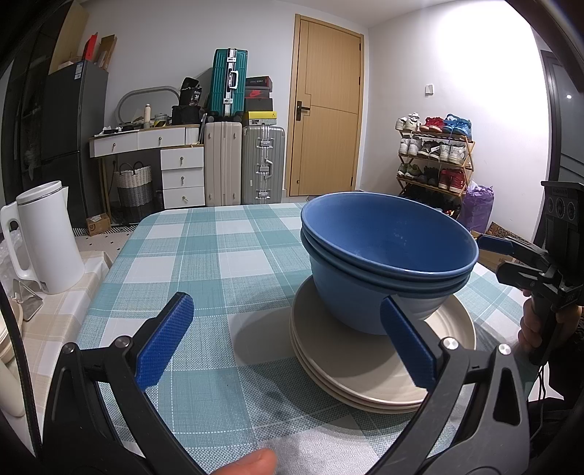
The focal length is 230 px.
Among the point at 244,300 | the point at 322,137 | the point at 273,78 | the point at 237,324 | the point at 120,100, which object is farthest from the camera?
the point at 322,137

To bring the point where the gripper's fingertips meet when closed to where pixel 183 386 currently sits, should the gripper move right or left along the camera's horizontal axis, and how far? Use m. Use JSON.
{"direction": "left", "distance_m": 0.103}

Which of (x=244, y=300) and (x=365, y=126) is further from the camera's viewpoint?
(x=365, y=126)

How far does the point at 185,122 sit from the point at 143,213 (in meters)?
0.941

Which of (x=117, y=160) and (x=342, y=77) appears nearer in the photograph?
(x=117, y=160)

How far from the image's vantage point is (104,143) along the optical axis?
145.6 centimetres

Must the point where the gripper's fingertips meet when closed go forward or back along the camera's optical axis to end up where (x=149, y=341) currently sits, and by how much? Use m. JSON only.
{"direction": "back", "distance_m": 0.067}

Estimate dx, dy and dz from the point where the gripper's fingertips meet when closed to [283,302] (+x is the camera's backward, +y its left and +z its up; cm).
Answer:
(-17.9, 0.3, -7.1)

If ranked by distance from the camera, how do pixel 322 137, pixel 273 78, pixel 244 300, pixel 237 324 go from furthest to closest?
pixel 322 137 → pixel 273 78 → pixel 244 300 → pixel 237 324

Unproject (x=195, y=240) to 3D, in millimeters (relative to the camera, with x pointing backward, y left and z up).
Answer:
(-472, 203, -25)

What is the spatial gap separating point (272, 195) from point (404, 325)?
2.106 meters

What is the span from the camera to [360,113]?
2885mm

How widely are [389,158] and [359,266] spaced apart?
10.086 feet

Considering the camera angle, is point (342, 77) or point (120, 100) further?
point (342, 77)

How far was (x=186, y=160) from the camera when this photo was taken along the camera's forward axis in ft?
5.890

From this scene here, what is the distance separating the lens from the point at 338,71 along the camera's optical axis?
2535mm

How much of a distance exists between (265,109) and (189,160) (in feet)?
2.984

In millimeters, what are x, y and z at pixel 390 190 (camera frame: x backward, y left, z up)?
(-2754, -1423, 528)

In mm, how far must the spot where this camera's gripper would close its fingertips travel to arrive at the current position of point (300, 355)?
92

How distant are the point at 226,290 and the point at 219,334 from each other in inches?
3.54

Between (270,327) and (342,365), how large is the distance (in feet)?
0.370

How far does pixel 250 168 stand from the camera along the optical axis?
198.6 cm

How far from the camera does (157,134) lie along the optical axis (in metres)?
1.625

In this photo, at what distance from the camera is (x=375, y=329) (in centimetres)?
17.3

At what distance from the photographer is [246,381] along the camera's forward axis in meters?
0.187

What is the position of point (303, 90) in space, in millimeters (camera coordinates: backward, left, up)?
(-2492, -232, 1793)

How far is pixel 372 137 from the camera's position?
2.951 m
